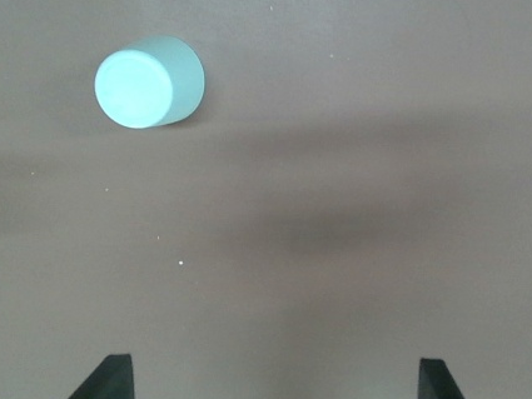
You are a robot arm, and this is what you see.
Operator: Where's the light blue cup relative to you, gripper frame, all three ways?
1: left: 10.4 cm, up: 11.6 cm, forward: 19.7 cm 2: right: 10.4 cm, up: 11.6 cm, forward: 19.7 cm 3: right: 10.4 cm, down: 11.6 cm, forward: 19.7 cm 4: left: 10.4 cm, down: 11.6 cm, forward: 19.7 cm
Robot: 1
